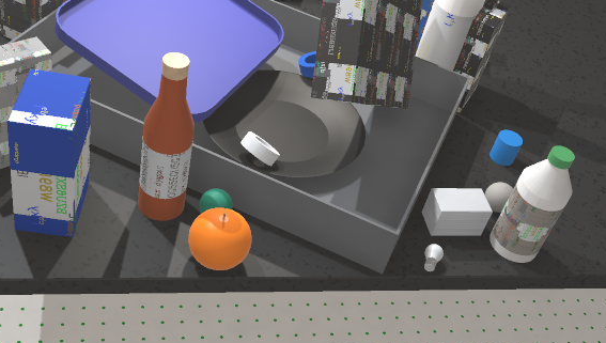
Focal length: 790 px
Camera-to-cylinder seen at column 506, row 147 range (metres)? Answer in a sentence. I'd estimate 1.218 m.
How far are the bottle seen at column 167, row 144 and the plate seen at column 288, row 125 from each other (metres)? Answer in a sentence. It comes to 0.303 m.
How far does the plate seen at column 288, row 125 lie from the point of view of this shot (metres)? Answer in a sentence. I'd estimate 1.199 m.
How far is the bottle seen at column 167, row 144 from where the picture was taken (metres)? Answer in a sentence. I'd estimate 0.932 m.
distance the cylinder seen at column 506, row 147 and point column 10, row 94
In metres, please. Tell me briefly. Estimated: 0.717 m.
